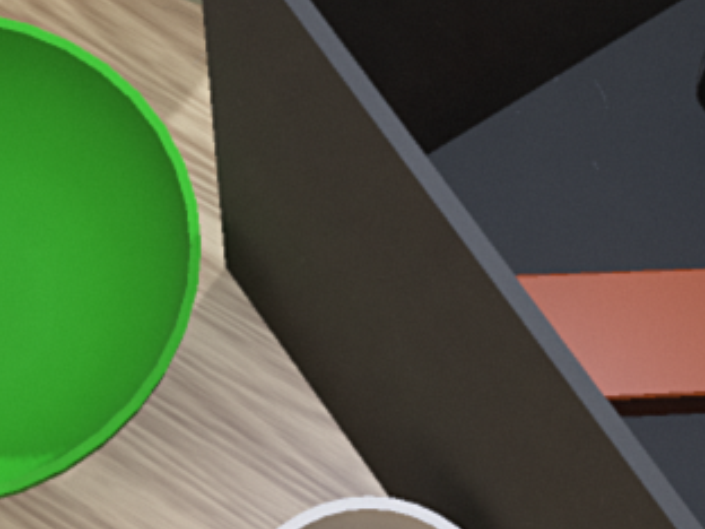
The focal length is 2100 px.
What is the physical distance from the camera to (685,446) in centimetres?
61.4

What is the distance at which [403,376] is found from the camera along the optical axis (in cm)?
50.8

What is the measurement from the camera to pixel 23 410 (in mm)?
611

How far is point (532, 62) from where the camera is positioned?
63.1 cm

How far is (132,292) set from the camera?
61.5cm

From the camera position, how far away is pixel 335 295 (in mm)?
524
